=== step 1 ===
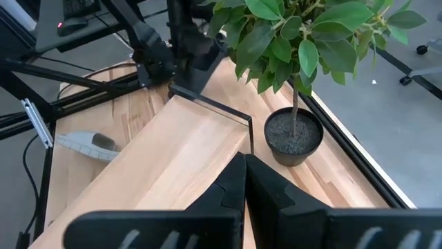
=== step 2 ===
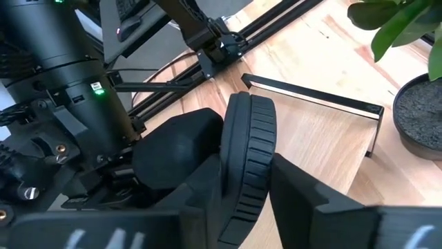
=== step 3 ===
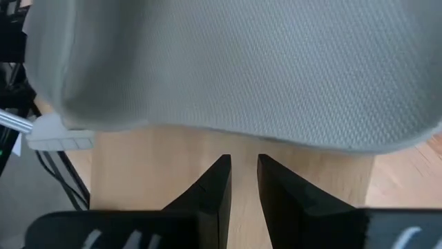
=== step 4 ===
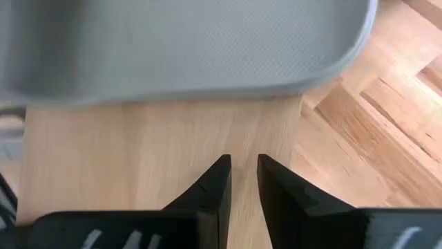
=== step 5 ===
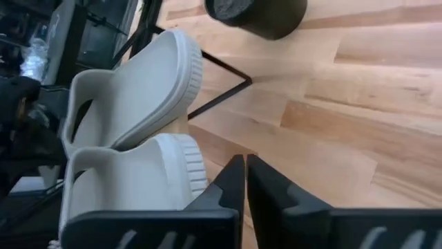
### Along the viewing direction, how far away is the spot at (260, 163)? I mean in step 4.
It's 0.099 meters away.

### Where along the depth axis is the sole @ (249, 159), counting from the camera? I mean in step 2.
The depth is 0.098 meters.

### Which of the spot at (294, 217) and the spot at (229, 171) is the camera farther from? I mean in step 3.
The spot at (229, 171) is the more distant one.

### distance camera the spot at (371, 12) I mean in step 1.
It's roughly 0.186 meters from the lens.

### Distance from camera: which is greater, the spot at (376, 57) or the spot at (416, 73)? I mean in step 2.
That would be the spot at (416, 73).

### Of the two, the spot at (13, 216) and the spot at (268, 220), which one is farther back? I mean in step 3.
The spot at (13, 216).

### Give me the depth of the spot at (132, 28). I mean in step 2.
I'd estimate 0.889 meters.

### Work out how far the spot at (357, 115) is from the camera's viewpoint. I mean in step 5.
That's 0.242 meters.

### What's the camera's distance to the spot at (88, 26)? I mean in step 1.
Close to 0.929 meters.

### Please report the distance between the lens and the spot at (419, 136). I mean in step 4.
Looks like 0.224 meters.

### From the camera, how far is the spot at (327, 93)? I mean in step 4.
I'd say 0.246 meters.

